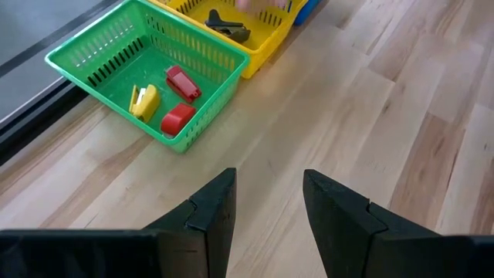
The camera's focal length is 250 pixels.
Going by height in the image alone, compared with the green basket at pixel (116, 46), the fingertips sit lower.
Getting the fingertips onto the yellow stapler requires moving 11.4 centimetres to the left, 0.9 centimetres up and 15.0 centimetres forward.
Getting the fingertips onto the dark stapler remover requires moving 3.5 centimetres to the left, 8.0 centimetres up and 22.8 centimetres forward.
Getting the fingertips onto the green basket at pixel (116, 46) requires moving 15.4 centimetres to the left, 6.0 centimetres up and 18.9 centimetres forward.
